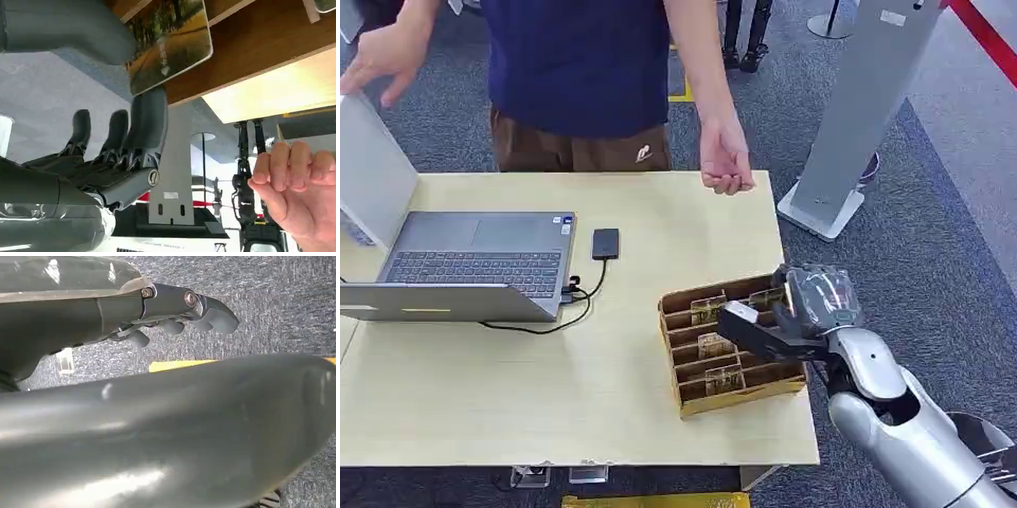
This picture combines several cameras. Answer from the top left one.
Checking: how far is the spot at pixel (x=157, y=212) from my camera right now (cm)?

103.3 cm

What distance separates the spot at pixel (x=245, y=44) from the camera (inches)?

4.8 in

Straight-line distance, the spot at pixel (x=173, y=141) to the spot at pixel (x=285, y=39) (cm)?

111.9 cm

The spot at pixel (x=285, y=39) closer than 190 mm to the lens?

yes

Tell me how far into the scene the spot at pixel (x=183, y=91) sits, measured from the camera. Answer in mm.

140 mm

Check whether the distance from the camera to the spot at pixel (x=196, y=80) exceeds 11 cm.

yes

